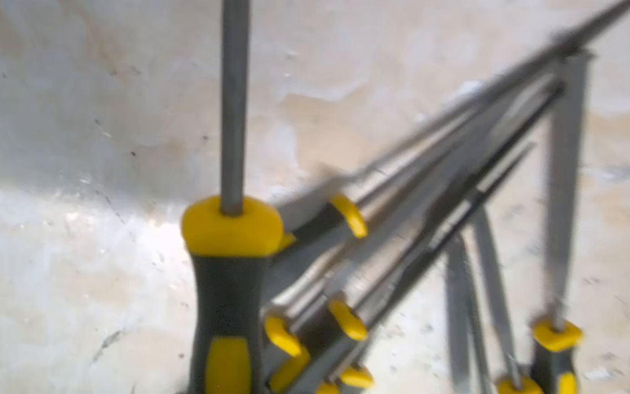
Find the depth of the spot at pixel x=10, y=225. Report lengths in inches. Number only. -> 4.3
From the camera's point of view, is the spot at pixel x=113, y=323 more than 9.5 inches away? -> no
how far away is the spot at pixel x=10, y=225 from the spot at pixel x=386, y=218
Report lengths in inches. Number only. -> 5.4
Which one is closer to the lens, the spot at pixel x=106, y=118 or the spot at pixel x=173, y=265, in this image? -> spot at pixel x=106, y=118
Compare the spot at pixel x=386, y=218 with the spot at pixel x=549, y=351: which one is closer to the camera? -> spot at pixel x=386, y=218
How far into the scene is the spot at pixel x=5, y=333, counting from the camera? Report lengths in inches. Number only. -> 4.8
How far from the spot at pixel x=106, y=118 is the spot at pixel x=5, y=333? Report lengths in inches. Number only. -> 3.6
